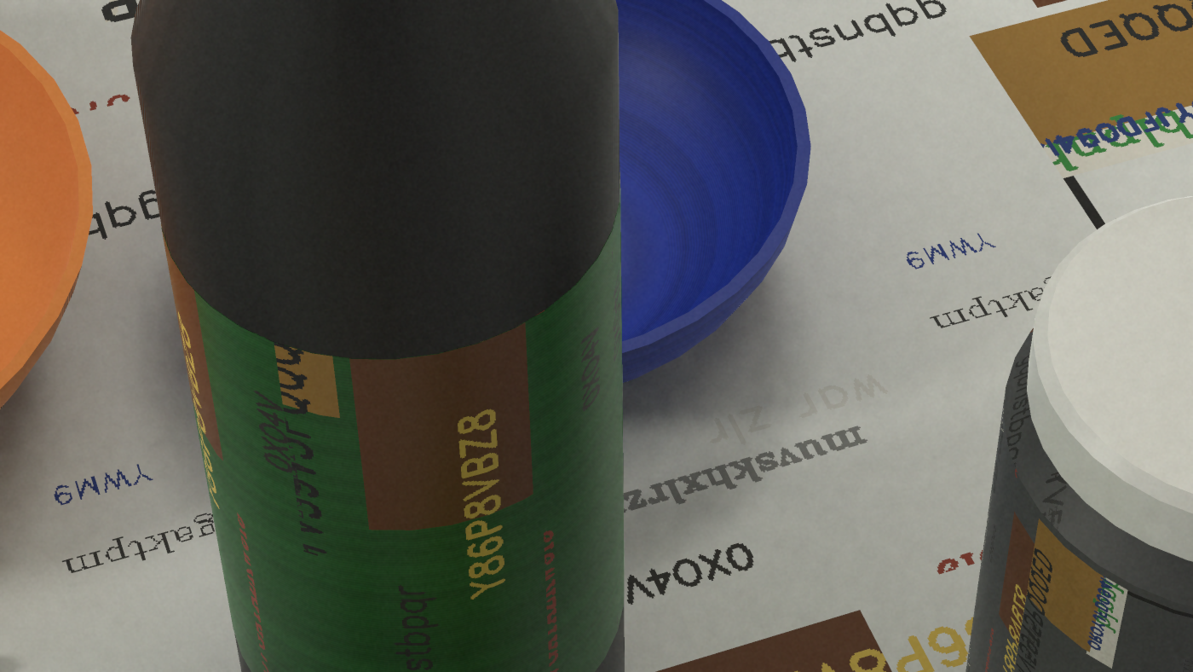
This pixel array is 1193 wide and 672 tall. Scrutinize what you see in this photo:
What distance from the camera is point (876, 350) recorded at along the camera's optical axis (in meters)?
0.65

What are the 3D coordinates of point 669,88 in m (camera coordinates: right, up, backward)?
(0.017, 0.059, -0.686)

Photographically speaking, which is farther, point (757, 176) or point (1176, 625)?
point (757, 176)

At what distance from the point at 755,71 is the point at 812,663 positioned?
14.6 centimetres

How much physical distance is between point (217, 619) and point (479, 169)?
0.674ft

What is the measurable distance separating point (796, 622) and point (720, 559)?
2.3cm

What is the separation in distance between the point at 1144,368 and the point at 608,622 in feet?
0.44

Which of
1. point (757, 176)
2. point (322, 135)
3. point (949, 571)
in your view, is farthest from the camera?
point (757, 176)

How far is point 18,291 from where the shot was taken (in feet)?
2.12

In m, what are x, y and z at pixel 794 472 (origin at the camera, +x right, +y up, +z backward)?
(0.043, -0.030, -0.631)

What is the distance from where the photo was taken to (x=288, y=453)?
0.48m

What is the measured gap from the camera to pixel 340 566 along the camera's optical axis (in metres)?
0.49

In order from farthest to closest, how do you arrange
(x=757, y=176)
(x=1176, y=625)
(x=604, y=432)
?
1. (x=757, y=176)
2. (x=604, y=432)
3. (x=1176, y=625)

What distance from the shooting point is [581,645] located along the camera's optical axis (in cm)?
53.5

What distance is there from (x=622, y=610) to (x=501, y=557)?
0.214 ft

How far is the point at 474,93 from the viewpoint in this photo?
424 mm

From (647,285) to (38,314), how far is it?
0.449ft

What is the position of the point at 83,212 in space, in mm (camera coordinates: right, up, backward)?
(-111, 27, -627)

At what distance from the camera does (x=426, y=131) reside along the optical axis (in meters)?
0.42

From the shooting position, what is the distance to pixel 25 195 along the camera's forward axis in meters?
0.66

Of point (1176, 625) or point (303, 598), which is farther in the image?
point (303, 598)

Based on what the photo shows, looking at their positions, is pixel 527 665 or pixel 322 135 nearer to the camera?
pixel 322 135

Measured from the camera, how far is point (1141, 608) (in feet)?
1.49
